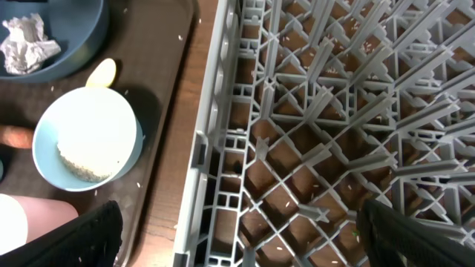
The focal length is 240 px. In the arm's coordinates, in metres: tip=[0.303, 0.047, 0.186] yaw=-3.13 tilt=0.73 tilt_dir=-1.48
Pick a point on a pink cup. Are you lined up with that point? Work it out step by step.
Pink cup: at (32, 215)
Going straight down, the gripper lands at: (246, 211)
Gap right in the image ≈ -0.197 m
Gap up in the image ≈ -0.004 m
Image right, in the arm's axes = (cos(yaw), sin(yaw)) = (cos(-3.13), sin(-3.13)) = (-1.000, -0.012)
Image up, in the arm's axes = (-sin(yaw), cos(yaw)) = (0.012, -1.000)
Move = gap right × image right + gap up × image up = -0.197 × (-1.000, -0.012) + (-0.004) × (0.012, -1.000) = (0.197, 0.006) m
Goal = tip + move = (0.303, 0.047) + (0.197, 0.006) = (0.500, 0.053) m
Distance to move = √(0.197² + 0.006²) = 0.197 m
Lined up (within 0.02 m)? 0.197 ≥ 0.02, so no
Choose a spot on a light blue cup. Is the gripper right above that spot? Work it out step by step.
Light blue cup: at (93, 110)
Going straight down, the gripper lands at: (246, 211)
Gap right in the image ≈ -0.189 m
Gap up in the image ≈ 0.118 m
Image right, in the arm's axes = (cos(yaw), sin(yaw)) = (cos(-3.13), sin(-3.13)) = (-1.000, -0.012)
Image up, in the arm's axes = (-sin(yaw), cos(yaw)) = (0.012, -1.000)
Move = gap right × image right + gap up × image up = -0.189 × (-1.000, -0.012) + 0.118 × (0.012, -1.000) = (0.190, -0.116) m
Goal = tip + move = (0.303, 0.047) + (0.190, -0.116) = (0.493, -0.069) m
Distance to move = √(0.190² + (-0.116)²) = 0.223 m
Lined up (within 0.02 m)? 0.223 ≥ 0.02, so no
